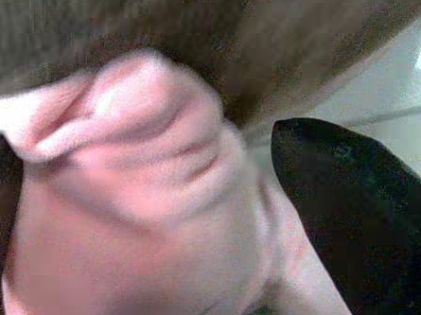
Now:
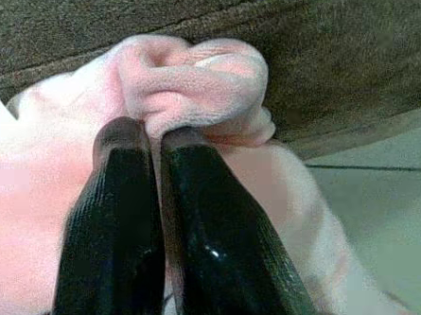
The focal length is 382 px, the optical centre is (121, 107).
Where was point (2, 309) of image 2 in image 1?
out of view
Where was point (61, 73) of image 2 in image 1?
out of view
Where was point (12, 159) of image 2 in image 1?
out of view
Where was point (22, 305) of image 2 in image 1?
out of view
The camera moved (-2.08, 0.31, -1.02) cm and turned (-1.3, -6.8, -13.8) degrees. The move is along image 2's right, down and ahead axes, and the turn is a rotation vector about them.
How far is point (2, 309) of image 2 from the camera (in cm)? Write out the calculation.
Match in image 1: out of view, so can't triangulate
Depth by eye ≈ 10.4 cm
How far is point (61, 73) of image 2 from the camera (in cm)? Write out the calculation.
Match in image 1: out of view, so can't triangulate
Depth by eye ≈ 12.8 cm
